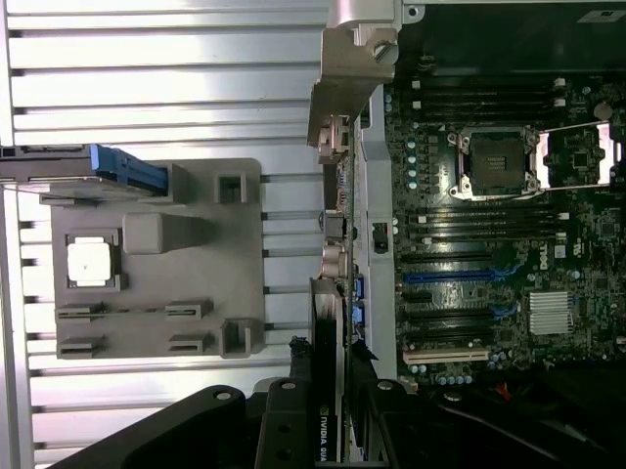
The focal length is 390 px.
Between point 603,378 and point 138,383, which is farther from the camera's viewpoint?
point 138,383

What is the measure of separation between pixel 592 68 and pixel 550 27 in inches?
5.66

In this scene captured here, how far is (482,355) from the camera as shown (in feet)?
1.295

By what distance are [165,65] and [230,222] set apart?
7.10 inches

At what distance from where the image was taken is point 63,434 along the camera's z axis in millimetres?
413

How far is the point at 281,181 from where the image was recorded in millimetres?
414

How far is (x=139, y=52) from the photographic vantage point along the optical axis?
15.93 inches

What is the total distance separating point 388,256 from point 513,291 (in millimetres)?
230

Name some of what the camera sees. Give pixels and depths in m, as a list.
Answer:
- thin black gpu card (331, 313): 0.144 m

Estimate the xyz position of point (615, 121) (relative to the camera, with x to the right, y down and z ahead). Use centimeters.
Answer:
(32.2, -12.5, 40.4)

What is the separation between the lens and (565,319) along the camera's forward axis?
40.4cm

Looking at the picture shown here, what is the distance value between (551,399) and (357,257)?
23.5 centimetres

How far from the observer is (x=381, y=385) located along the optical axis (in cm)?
11.0

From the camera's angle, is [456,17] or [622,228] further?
[622,228]

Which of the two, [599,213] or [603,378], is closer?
[603,378]

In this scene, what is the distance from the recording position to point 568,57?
1.184 ft

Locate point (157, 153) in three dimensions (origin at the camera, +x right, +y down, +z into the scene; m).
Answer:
(-0.165, -0.091, 0.409)

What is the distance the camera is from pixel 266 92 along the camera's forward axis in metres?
0.410
